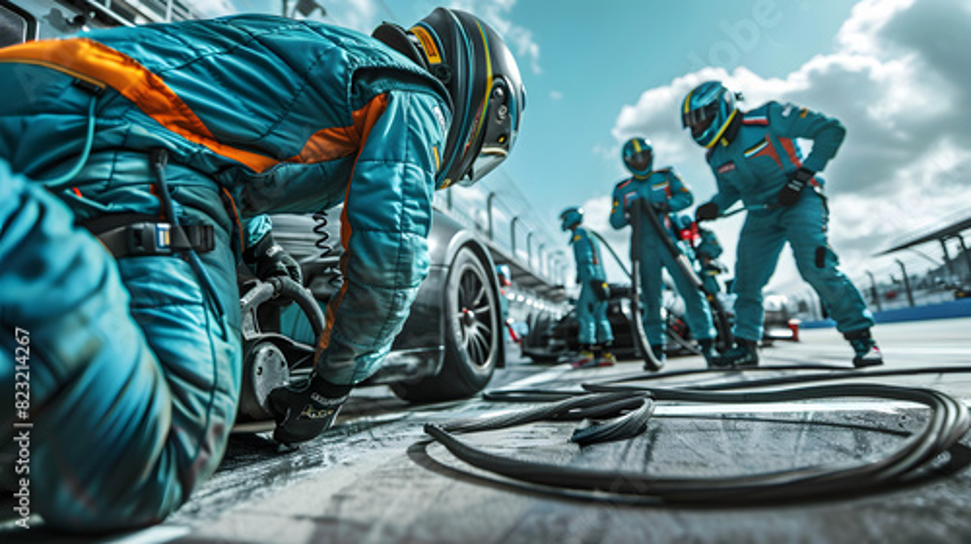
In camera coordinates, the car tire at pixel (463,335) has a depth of 2.400 meters.
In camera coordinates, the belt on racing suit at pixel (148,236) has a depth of 0.973 meters.
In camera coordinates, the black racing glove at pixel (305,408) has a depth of 1.316 meters.
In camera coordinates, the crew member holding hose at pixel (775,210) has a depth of 3.091 meters.
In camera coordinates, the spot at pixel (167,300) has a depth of 0.972 meters.
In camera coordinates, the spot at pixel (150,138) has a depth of 1.034 meters.
